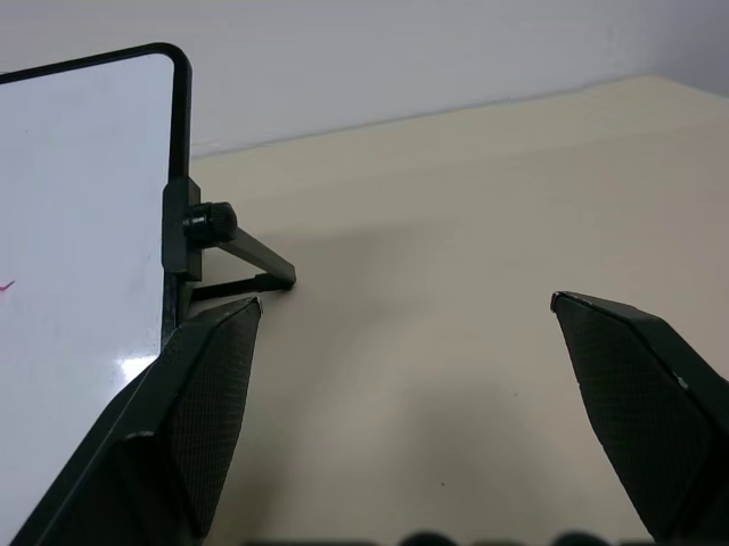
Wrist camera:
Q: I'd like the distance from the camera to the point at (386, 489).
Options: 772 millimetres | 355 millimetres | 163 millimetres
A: 163 millimetres
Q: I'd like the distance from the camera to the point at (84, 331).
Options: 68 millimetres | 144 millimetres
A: 144 millimetres
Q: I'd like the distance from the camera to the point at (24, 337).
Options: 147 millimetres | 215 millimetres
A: 147 millimetres
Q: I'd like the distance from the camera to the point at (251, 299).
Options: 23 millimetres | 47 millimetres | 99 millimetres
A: 99 millimetres
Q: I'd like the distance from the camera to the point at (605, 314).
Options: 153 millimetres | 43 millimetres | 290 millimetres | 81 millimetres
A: 81 millimetres
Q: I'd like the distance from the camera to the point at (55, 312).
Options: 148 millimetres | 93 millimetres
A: 148 millimetres
